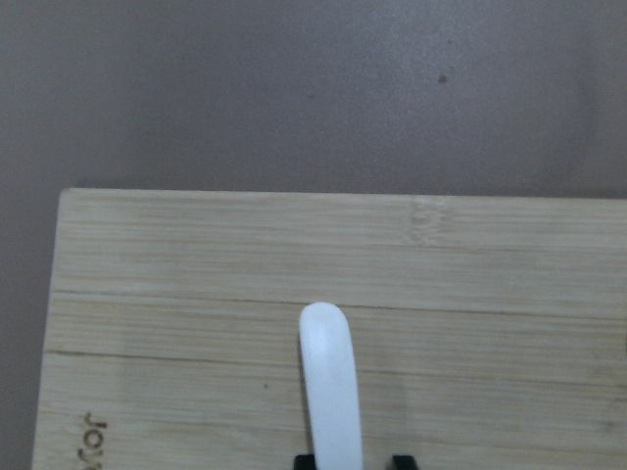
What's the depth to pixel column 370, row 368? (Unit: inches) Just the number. 6.3
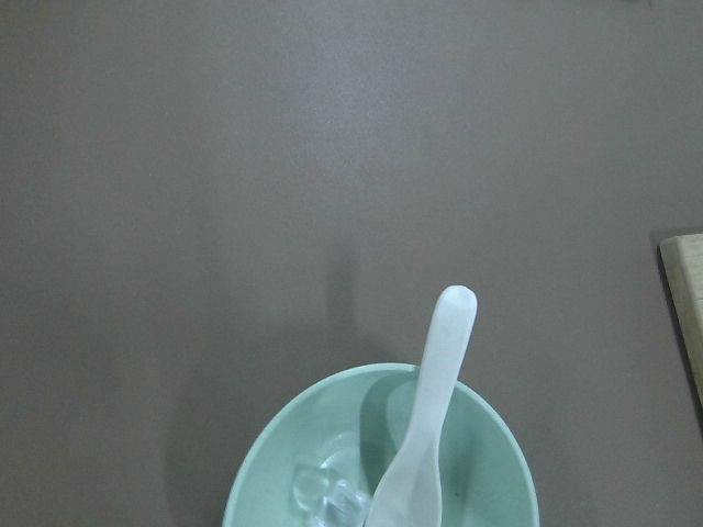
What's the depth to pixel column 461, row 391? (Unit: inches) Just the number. 9.4
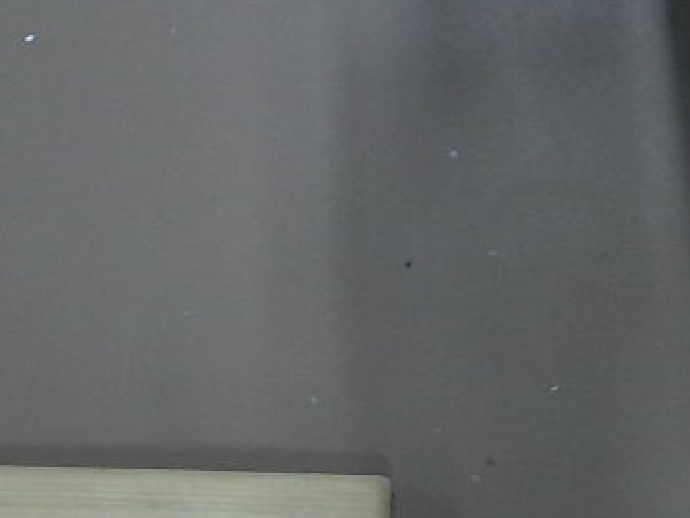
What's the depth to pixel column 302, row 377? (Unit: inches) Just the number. 13.1
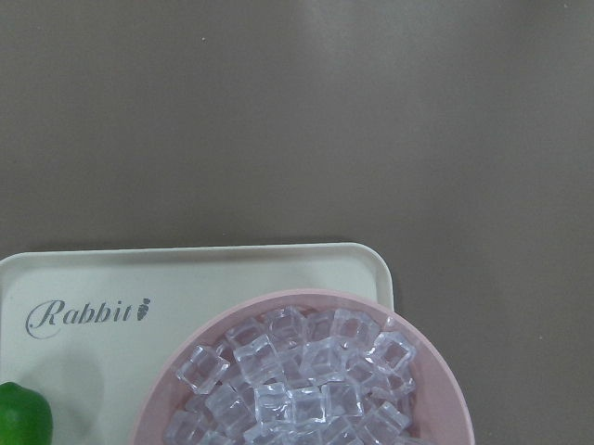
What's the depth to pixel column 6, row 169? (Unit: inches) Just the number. 13.0
